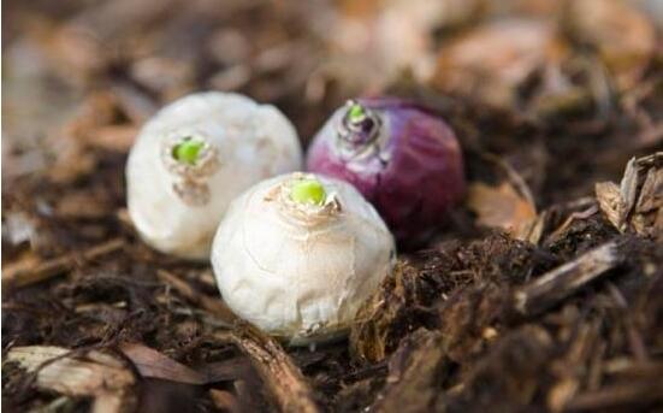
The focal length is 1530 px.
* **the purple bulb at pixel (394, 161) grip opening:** 4.6 cm
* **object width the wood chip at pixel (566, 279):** 0.7 cm
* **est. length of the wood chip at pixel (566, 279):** 3.0 cm
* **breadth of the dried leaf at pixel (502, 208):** 1.5 cm
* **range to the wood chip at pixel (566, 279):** 38.3 cm
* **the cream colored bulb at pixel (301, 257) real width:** 4.9 cm
